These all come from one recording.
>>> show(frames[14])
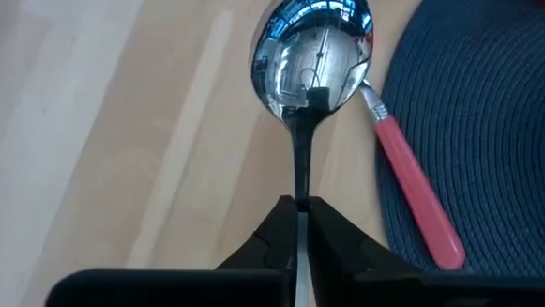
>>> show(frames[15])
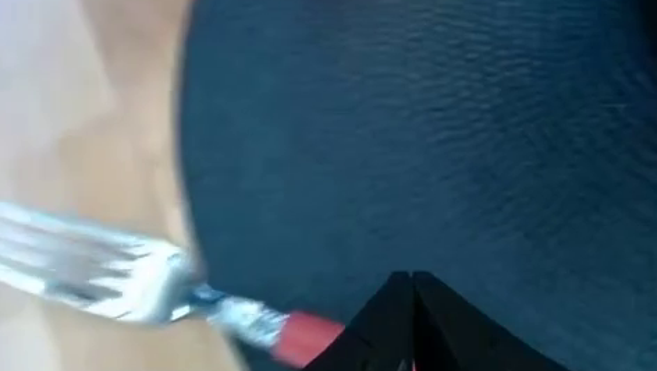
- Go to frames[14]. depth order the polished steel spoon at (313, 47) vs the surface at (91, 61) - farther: surface at (91, 61)
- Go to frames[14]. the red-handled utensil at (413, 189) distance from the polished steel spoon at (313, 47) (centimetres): 12.1
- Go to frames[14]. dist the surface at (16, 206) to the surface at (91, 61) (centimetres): 9.4
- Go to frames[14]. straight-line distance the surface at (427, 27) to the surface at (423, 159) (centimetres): 9.1
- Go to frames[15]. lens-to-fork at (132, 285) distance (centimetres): 15.1
